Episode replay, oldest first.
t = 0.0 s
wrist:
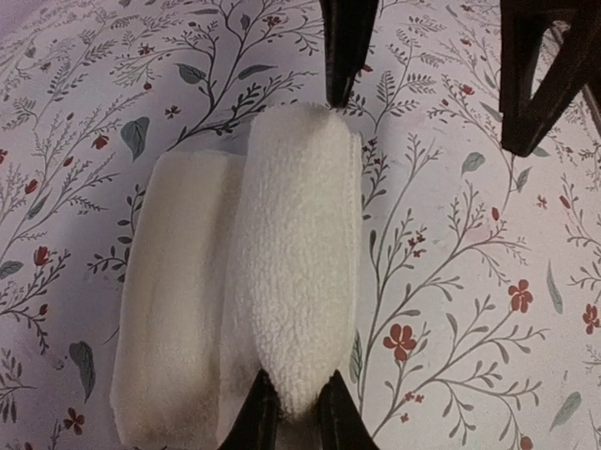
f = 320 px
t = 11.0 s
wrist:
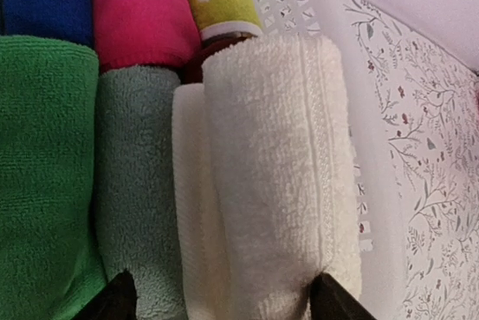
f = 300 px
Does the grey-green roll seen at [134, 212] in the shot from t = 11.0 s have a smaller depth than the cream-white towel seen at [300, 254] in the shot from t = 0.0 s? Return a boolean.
false
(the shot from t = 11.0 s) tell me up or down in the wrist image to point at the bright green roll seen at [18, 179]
up
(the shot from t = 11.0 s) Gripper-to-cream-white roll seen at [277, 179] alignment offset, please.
1.6 centimeters to the right, then 3.7 centimeters up
